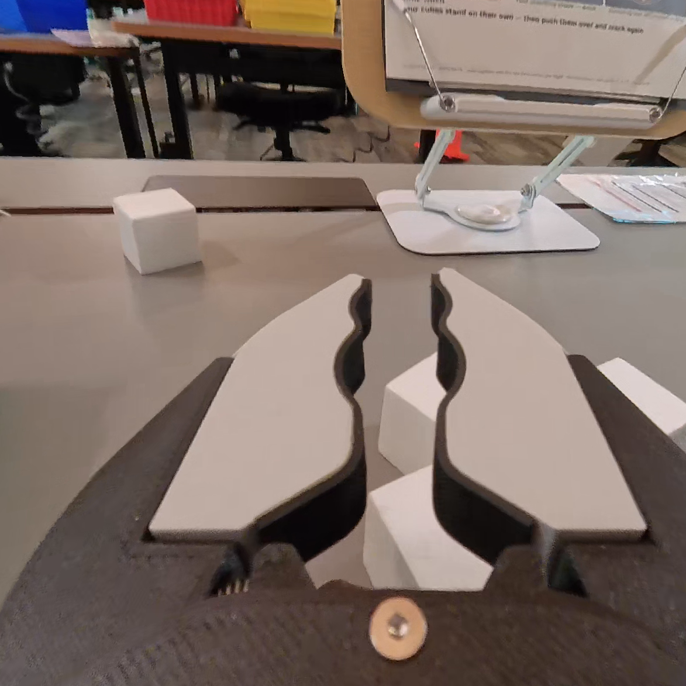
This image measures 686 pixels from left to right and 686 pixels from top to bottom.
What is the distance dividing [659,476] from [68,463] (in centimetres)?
26.4

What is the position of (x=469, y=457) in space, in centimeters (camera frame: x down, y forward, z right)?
(1.7, 7.3, 2.0)

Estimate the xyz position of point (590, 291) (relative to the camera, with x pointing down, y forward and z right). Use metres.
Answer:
(-0.048, 0.396, 0.227)

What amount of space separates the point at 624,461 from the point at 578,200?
61.7 centimetres

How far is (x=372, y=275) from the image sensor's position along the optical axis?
411 mm

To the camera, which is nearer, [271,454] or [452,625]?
[452,625]

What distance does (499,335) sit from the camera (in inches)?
3.77

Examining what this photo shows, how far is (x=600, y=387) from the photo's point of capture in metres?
0.081

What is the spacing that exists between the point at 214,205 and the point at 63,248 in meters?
0.147

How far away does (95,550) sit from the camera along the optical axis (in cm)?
6.8

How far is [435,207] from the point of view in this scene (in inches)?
20.25

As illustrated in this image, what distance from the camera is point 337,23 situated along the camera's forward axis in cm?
158.2

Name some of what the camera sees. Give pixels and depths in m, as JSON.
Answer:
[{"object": "dark flat panel", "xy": [258, 183], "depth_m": 0.578}, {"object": "bagged sheet", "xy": [677, 199], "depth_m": 0.598}, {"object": "document stand", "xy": [548, 116], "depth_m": 0.353}]

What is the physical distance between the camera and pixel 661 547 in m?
0.058

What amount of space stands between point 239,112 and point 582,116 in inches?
74.49

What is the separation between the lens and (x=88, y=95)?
155.03 inches
